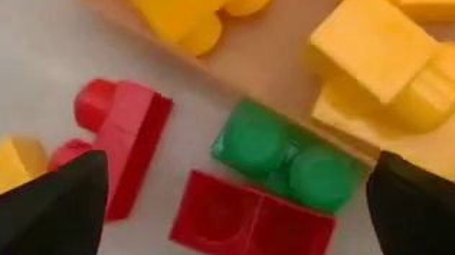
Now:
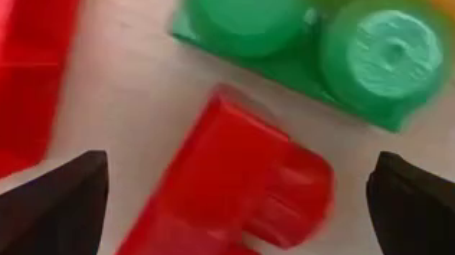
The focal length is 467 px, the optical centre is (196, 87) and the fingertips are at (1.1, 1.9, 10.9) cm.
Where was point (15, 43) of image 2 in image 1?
[138, 148]
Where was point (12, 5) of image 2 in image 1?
[140, 126]
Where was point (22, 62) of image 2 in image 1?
[138, 159]
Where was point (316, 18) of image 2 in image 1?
[293, 153]
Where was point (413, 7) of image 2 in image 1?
[338, 157]
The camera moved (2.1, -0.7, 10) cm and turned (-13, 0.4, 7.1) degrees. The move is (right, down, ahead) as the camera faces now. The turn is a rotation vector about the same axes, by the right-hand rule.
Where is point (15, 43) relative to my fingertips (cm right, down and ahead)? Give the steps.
In image 1: (138, 148)
Lens distortion: small
Without the rotation = (138, 148) rotated by (13, -0.4, -7.1) degrees = (136, 49)
Shift in x = 136 - 15 = 121 px
Pixels from centre = 136 - 196 = -60 px
Depth = (focal length * move right - pixels from centre * move ahead) / shift = (467 * 2.1 - (-60) * 10) / 121 = (980.7 - (-600)) / 121 = 1580.7 / 121 = 13.1 cm
Right of the camera = (x - centre x) * depth / focal length = (15 - 196) * 13.1 / 467 = -5.1 cm
Down from the camera = (y - centre y) * depth / focal length = (43 - 87) * 13.1 / 467 = -1.2 cm
From the fingertips = (right, down, depth) - fingertips = (-5.1, -1.2, 13.1) - (1.1, 1.9, 10.9) = (-6.2, -3.1, 2.2) cm
Is that point where the fingertips would close? no
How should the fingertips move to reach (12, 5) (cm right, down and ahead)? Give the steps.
In image 1: (140, 126)
Lens distortion: small
Without the rotation = (140, 126) rotated by (13, -0.4, -7.1) degrees = (135, 27)
Shift in x = 135 - 12 = 123 px
Pixels from centre = 135 - 196 = -61 px
Depth = (focal length * move right - pixels from centre * move ahead) / shift = (467 * 2.1 - (-61) * 10) / 123 = (980.7 - (-610)) / 123 = 1590.7 / 123 = 12.9 cm
Right of the camera = (x - centre x) * depth / focal length = (12 - 196) * 12.9 / 467 = -5.1 cm
Down from the camera = (y - centre y) * depth / focal length = (5 - 87) * 12.9 / 467 = -2.3 cm
From the fingertips = (right, down, depth) - fingertips = (-5.1, -2.3, 12.9) - (1.1, 1.9, 10.9) = (-6.2, -4.2, 2.0) cm
Is that point where the fingertips would close? no
